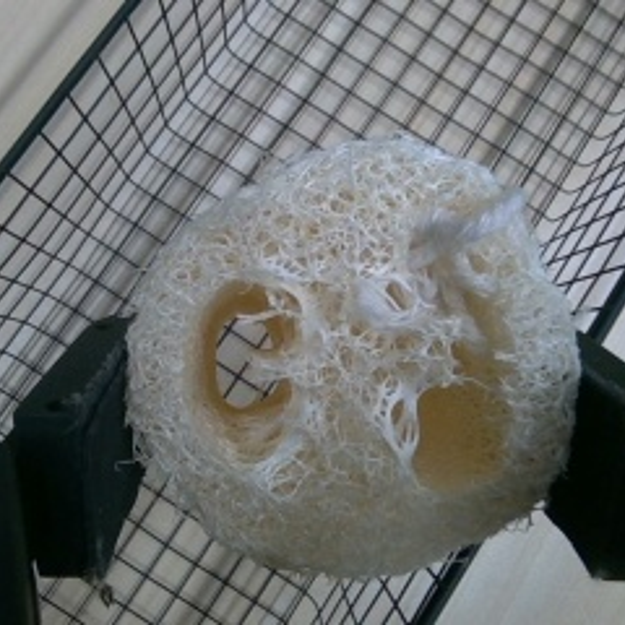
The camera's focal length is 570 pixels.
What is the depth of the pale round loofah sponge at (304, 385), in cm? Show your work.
Real size ≈ 6.3 cm
Opposite edges: (140, 455), (548, 282)
Size in the image = sqrt((548 - 140)^2 + (455 - 282)^2) = 443 px
Distance = focal length * real size / size in the image = 570 * 6.3 / 443 = 8.1 cm
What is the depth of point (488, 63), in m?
0.228
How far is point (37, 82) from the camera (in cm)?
22.1
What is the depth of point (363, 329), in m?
0.075
